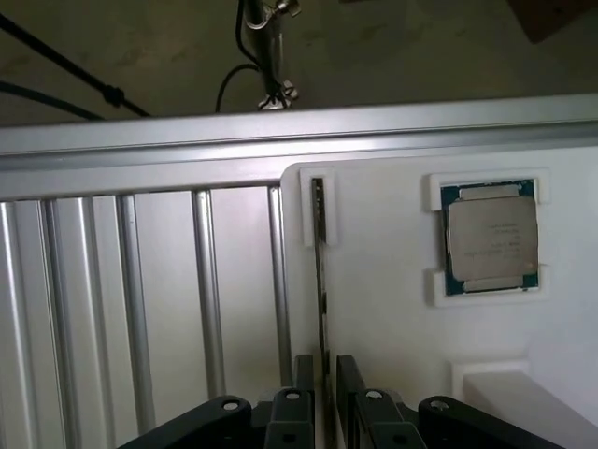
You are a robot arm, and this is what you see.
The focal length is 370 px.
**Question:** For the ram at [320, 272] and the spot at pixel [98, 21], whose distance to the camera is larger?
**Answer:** the spot at pixel [98, 21]

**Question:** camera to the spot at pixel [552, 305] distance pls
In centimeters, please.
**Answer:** 18.6 cm from the camera.

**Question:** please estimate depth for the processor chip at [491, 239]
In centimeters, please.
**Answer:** Approximately 17.1 cm.

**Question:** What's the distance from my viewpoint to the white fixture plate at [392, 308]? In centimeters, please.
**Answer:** 18.5 cm.

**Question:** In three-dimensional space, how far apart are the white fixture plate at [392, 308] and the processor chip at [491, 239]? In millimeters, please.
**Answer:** About 57 mm.

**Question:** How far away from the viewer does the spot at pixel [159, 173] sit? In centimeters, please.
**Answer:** Roughly 18.7 cm.

